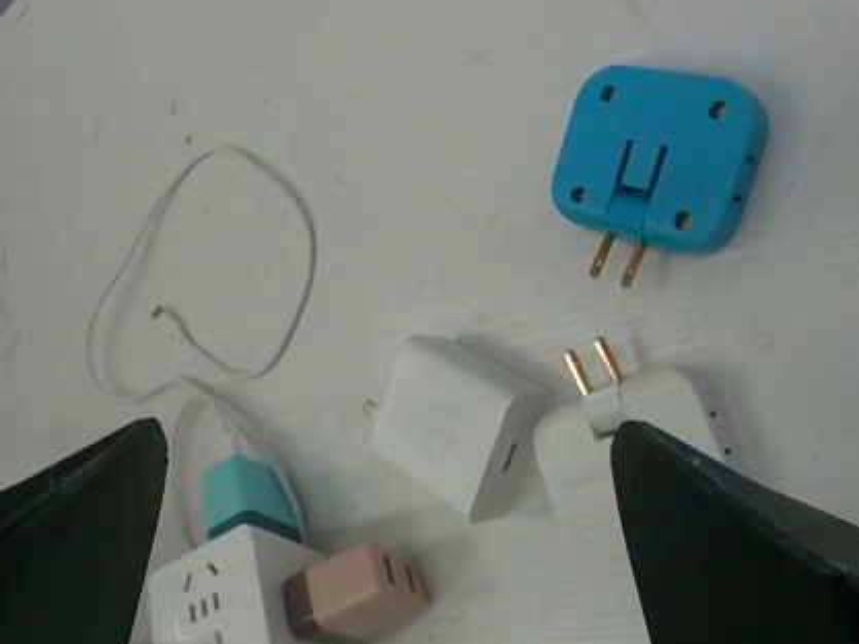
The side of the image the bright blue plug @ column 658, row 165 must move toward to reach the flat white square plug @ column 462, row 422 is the left.
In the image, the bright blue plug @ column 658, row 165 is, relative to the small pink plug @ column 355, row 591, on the right.
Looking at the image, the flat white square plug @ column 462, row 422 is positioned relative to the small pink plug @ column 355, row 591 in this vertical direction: up.
